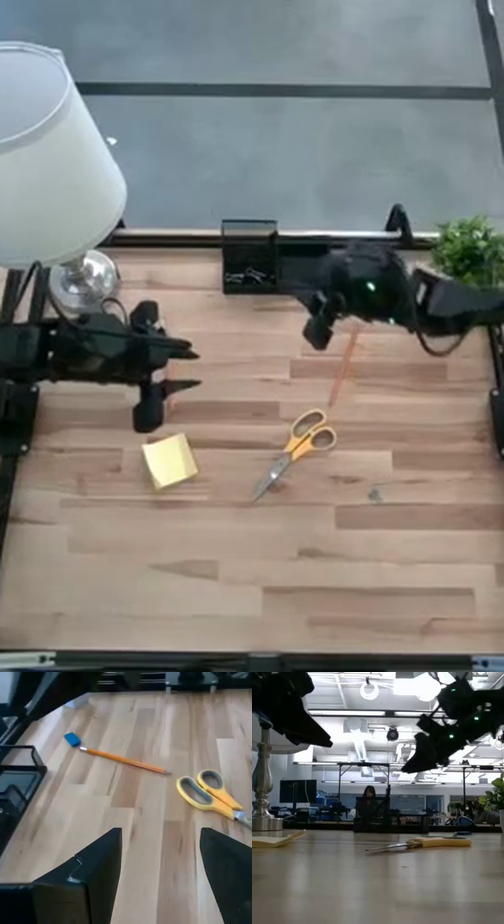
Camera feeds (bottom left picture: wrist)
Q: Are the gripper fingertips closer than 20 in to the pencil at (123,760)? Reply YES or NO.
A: YES
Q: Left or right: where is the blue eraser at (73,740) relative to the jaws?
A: left
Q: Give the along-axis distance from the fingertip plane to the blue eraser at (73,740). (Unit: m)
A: 0.363 m
